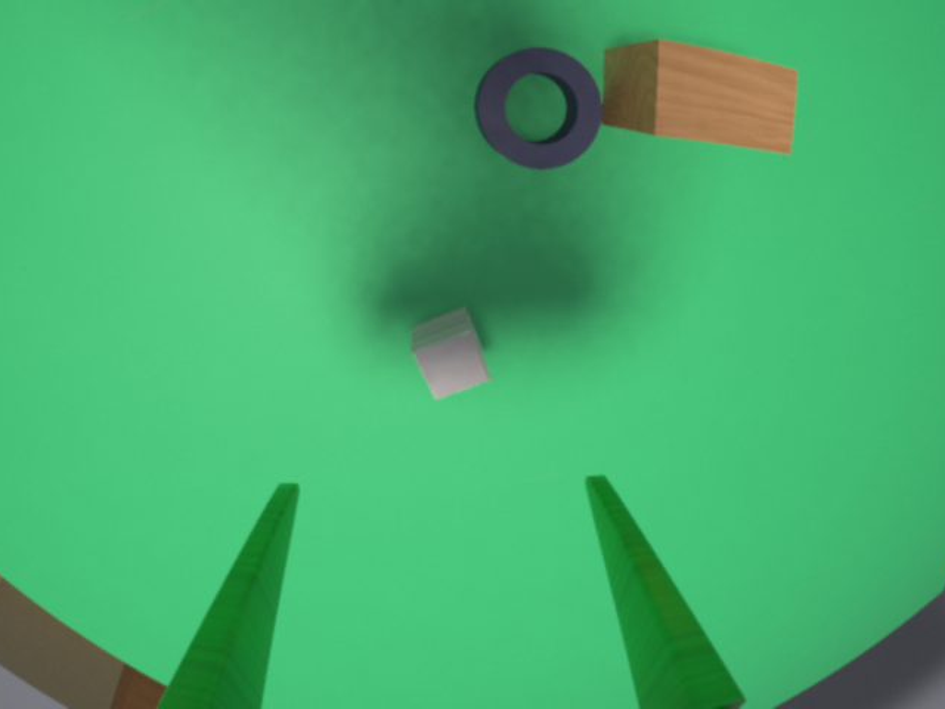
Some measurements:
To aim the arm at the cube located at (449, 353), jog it 5 millimetres right and 2 millimetres up.
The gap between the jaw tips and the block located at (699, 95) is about 169 millimetres.
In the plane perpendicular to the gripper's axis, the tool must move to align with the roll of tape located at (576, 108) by 60 millimetres right and 114 millimetres up.
